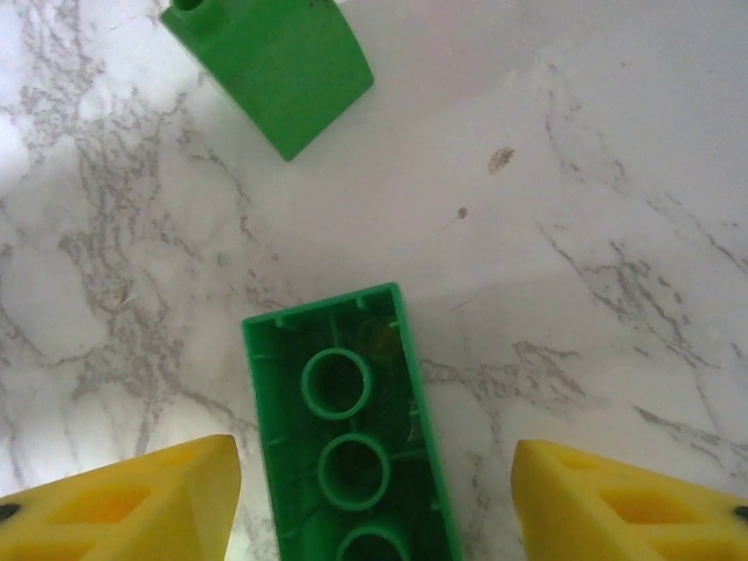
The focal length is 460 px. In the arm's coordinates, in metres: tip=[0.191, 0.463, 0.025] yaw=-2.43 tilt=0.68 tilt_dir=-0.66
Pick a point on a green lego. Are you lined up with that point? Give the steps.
Green lego: pixel (348, 444)
Going straight down, the gripper lands at: (376, 461)
Error right in the picture ≈ -0.005 m
Error up in the picture ≈ 0.004 m
Picture right, in the arm's axes = (cos(yaw), sin(yaw)) = (cos(-2.43), sin(-2.43)) = (-0.757, -0.653)
Picture up, in the arm's axes = (-sin(yaw), cos(yaw)) = (0.653, -0.757)
Move = error right * picture right + error up * picture up = -0.005 * (-0.757, -0.653) + 0.004 * (0.653, -0.757) = (0.006, 0.000) m
Target = tip + move = (0.191, 0.463) + (0.006, 0.000) = (0.197, 0.463) m
Distance to move = sqrt(0.006^2 + 0.000^2) = 0.006 m
Lined up (within 0.02 m)? 0.006 < 0.02, so yes
